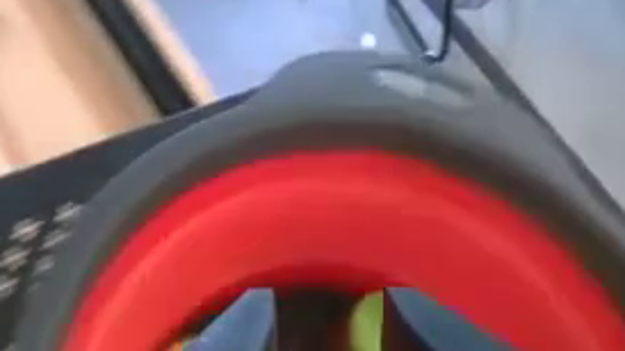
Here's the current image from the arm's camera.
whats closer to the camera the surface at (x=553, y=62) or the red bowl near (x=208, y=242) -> the red bowl near (x=208, y=242)
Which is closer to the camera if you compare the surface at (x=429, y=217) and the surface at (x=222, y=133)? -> the surface at (x=222, y=133)
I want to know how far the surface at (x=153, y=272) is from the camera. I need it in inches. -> 8 in
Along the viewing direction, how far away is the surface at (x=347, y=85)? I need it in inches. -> 9 in
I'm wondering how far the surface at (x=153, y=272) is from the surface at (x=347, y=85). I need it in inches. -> 3 in
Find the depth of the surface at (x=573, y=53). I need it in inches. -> 82 in
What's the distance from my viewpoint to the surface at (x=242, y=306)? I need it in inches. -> 4 in
